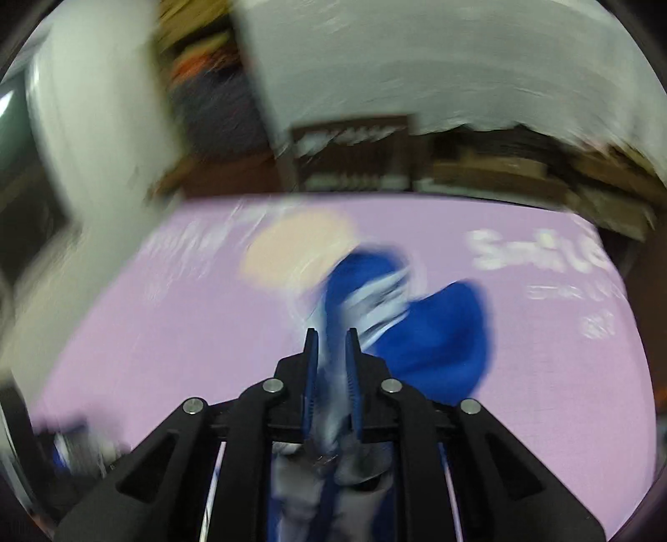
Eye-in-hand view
- Identify the one closer to the camera: point (270, 366) or point (283, 247).
= point (270, 366)
- Camera-wise, point (506, 148) or point (501, 359), which is closer?
= point (501, 359)
- Not the pixel distance, the real one: how far is point (283, 247) from point (501, 359)? In millimetres, please.
= 281
- the camera and point (467, 153) less than 1100 millimeters apart? (yes/no)
= yes
- the camera and point (363, 367) less than 40 millimeters apart? (yes/no)
= no
- What's the depth to point (151, 197)? In millimetres, please.
= 1060
